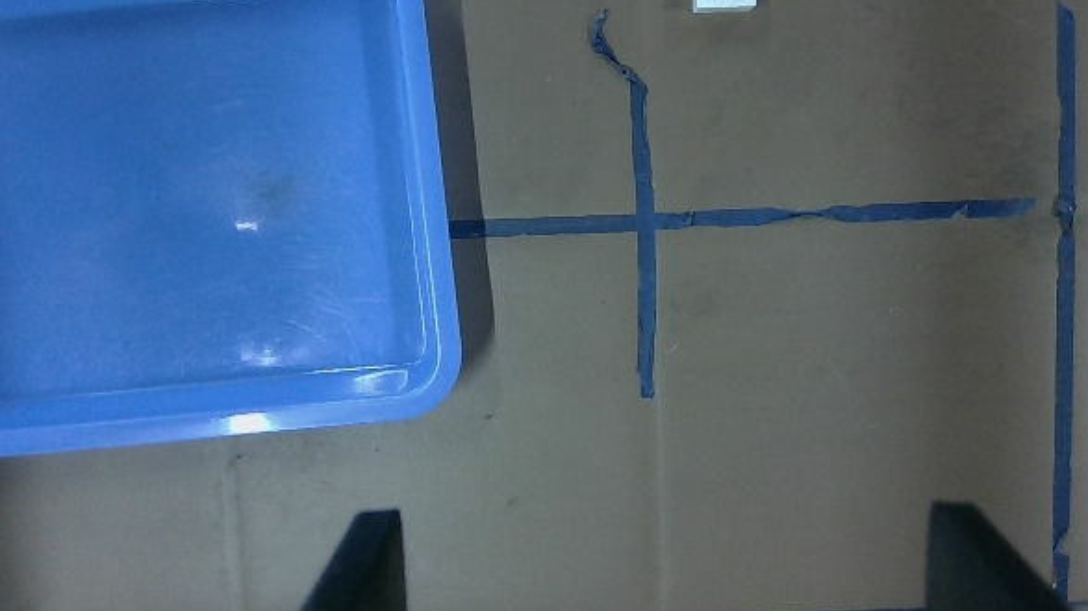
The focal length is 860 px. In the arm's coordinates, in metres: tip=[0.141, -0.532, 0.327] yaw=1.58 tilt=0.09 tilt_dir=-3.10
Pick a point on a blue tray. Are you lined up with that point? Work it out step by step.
Blue tray: at (225, 228)
Going straight down, the gripper lands at: (622, 306)
Gap right in the picture ~ -0.224 m
Gap up in the picture ~ 0.049 m
Picture right, in the arm's axes = (cos(yaw), sin(yaw)) = (cos(1.58), sin(1.58)) = (-0.009, 1.000)
Picture up, in the arm's axes = (-sin(yaw), cos(yaw)) = (-1.000, -0.009)
Move = gap right * picture right + gap up * picture up = -0.224 * (-0.009, 1.000) + 0.049 * (-1.000, -0.009) = (-0.047, -0.224) m
Target = tip + move = (0.141, -0.532) + (-0.047, -0.224) = (0.094, -0.756) m
Distance to move = sqrt((-0.047)**2 + (-0.224)**2) = 0.229 m
Lined up (within 0.02 m)? 0.229 >= 0.02, so no
